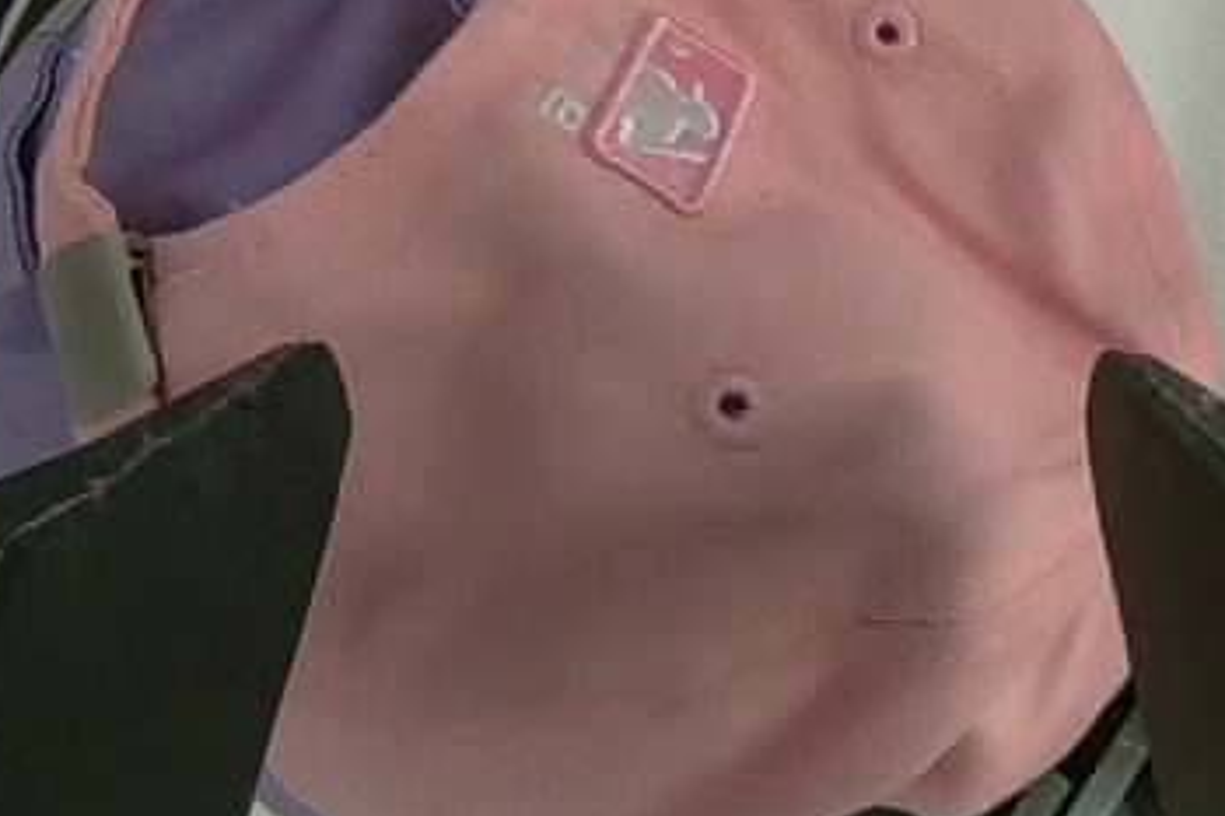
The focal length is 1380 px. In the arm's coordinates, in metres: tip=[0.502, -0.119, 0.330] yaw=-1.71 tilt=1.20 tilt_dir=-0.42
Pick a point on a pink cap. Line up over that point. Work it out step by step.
Pink cap: pixel (719, 530)
Spot straight below the gripper: (550, 408)
Gap right in the picture ≈ 0.022 m
Gap up in the picture ≈ -0.015 m
Picture right, in the arm's axes = (cos(yaw), sin(yaw)) = (cos(-1.71), sin(-1.71)) = (-0.139, -0.990)
Picture up, in the arm's axes = (-sin(yaw), cos(yaw)) = (0.990, -0.139)
Move = gap right × picture right + gap up × picture up = 0.022 × (-0.139, -0.990) + (-0.015) × (0.990, -0.139) = (-0.018, -0.020) m
Target = tip + move = (0.502, -0.119) + (-0.018, -0.020) = (0.484, -0.139) m
Length of the move = √((-0.018)² + (-0.020)²) = 0.027 m
Lined up before the move (within 0.02 m)? 0.027 ≥ 0.02, so no
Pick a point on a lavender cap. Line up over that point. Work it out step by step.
Lavender cap: pixel (243, 40)
Spot straight below the gripper: (550, 408)
Gap right in the picture ≈ -0.037 m
Gap up in the picture ≈ 0.050 m
Picture right, in the arm's axes = (cos(yaw), sin(yaw)) = (cos(-1.71), sin(-1.71)) = (-0.139, -0.990)
Picture up, in the arm's axes = (-sin(yaw), cos(yaw)) = (0.990, -0.139)
Move = gap right × picture right + gap up × picture up = -0.037 × (-0.139, -0.990) + 0.050 × (0.990, -0.139) = (0.055, 0.030) m
Target = tip + move = (0.502, -0.119) + (0.055, 0.030) = (0.557, -0.089) m
Length of the move = √(0.055² + 0.030²) = 0.063 m
Lined up before the move (within 0.02 m)? 0.063 ≥ 0.02, so no
